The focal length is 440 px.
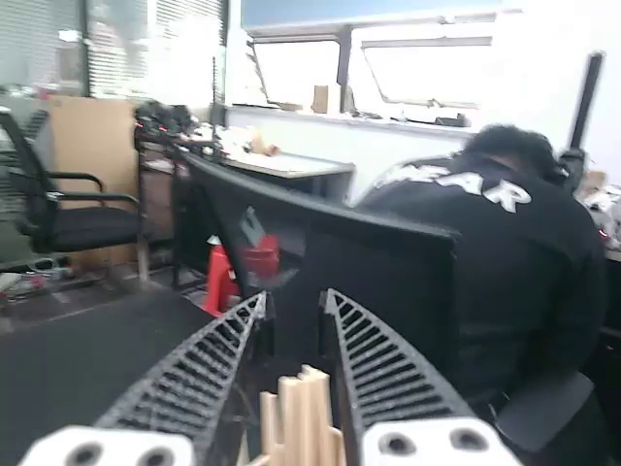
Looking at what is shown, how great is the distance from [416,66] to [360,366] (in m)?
2.432

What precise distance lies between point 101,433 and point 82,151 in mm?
2372

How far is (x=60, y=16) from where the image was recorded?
2.320 metres

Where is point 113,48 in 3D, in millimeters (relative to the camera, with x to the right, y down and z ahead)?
(-1084, -1016, 2498)

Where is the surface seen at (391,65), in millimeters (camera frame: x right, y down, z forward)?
(468, -878, 2386)

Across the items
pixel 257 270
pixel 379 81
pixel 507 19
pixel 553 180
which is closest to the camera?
pixel 257 270

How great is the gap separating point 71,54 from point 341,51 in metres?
1.475

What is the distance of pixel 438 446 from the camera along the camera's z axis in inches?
2.87

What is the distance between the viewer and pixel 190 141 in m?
2.119

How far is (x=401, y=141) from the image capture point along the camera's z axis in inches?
91.61

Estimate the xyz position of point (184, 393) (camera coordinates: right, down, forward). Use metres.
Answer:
(-0.024, 0.033, 0.088)

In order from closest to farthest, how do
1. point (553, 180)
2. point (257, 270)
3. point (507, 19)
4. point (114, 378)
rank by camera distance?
point (114, 378)
point (257, 270)
point (553, 180)
point (507, 19)

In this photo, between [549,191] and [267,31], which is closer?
[549,191]

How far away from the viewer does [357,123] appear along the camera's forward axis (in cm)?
245.0

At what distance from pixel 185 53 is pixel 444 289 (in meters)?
2.723

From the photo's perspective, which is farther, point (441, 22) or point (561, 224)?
point (441, 22)

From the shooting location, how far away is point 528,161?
2.974 ft

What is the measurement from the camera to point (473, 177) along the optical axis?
31.95 inches

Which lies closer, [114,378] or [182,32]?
[114,378]

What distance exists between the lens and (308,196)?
494 millimetres

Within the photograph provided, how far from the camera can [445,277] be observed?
433 millimetres

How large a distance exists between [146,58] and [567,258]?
256.8cm

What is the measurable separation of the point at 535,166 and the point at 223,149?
167.9 centimetres
